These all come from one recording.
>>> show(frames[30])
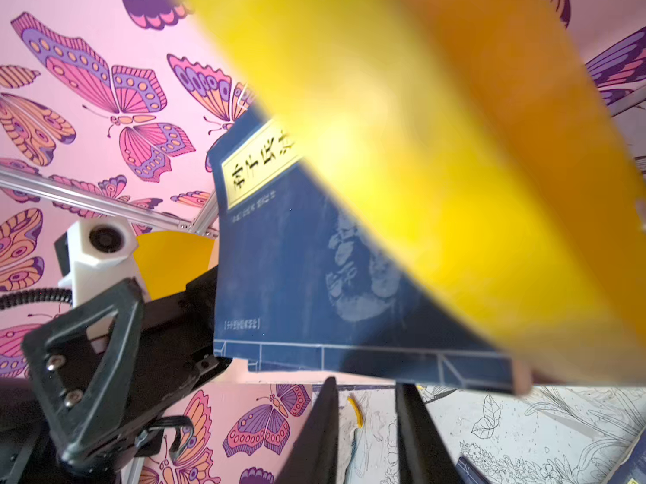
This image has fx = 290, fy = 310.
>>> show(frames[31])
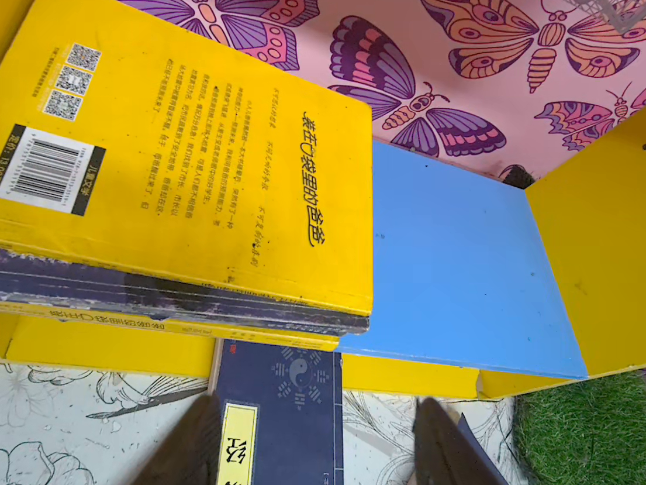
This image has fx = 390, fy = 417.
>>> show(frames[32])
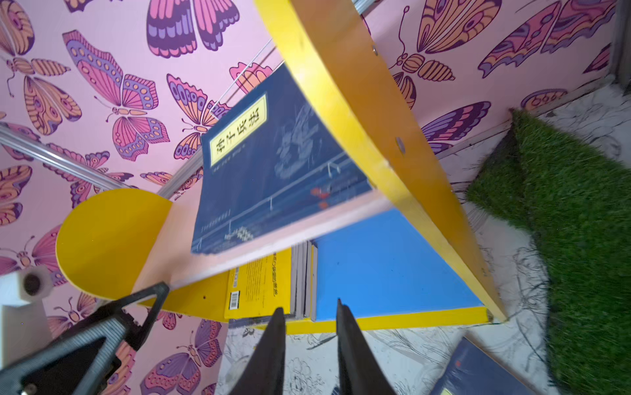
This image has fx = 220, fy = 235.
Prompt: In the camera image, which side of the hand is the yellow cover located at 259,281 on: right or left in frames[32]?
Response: left

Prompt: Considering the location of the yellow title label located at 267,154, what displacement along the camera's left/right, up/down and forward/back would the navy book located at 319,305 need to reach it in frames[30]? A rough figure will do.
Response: left by 36 millimeters; up by 69 millimeters; forward by 41 millimeters

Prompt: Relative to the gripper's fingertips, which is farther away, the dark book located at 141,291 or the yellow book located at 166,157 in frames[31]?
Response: the yellow book

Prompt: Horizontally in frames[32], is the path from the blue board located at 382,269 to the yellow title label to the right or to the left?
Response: left

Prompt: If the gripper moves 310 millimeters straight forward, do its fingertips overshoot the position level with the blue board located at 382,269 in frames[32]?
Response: yes

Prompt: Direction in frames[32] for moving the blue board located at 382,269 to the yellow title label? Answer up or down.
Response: up

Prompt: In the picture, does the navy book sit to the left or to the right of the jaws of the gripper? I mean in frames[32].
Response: left

